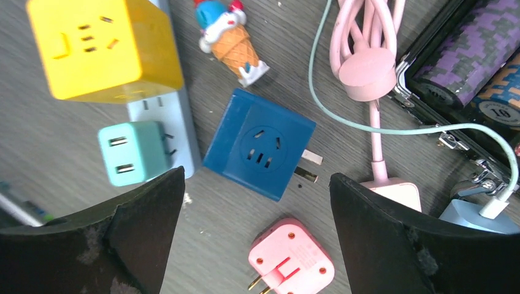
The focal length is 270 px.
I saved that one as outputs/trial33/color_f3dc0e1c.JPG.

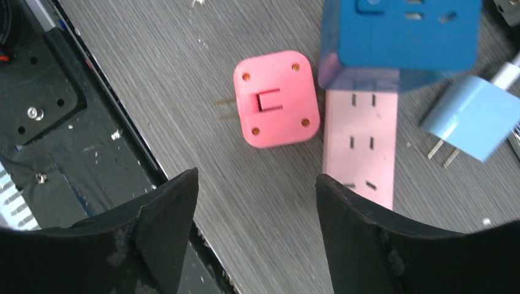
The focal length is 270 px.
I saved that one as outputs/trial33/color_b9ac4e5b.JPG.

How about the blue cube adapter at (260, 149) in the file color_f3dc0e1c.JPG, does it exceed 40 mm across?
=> yes
